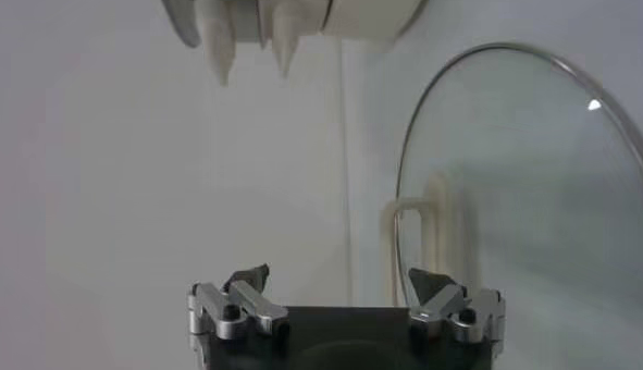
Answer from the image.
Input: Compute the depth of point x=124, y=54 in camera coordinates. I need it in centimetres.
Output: The depth is 60.6 cm.
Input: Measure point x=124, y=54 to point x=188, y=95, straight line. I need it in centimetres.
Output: Straight line: 12.3 cm.
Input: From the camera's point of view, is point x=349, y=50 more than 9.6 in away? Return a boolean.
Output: true
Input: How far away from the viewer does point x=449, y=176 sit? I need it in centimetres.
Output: Roughly 30.1 cm from the viewpoint.
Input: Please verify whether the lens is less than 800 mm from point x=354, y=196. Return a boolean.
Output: true
